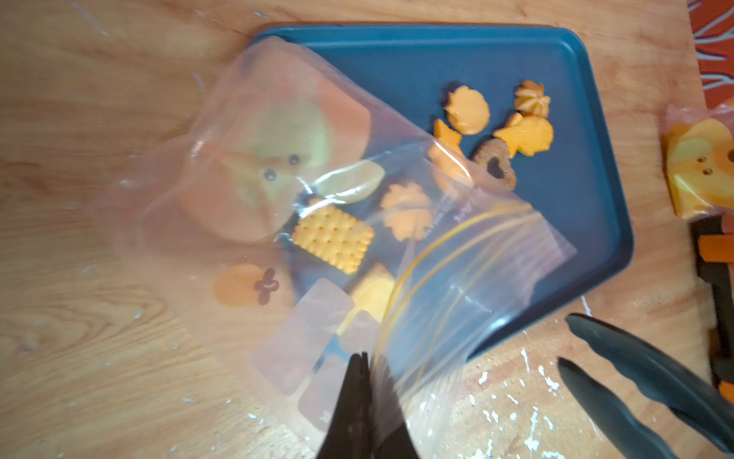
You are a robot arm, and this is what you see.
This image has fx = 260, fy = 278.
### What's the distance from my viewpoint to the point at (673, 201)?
366 millimetres.

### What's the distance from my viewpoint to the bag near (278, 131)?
177 millimetres.

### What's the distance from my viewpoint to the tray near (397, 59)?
226 millimetres.

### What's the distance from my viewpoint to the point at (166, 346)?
157 millimetres.

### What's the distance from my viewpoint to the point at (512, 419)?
239 millimetres.

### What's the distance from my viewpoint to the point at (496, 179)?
243 millimetres.

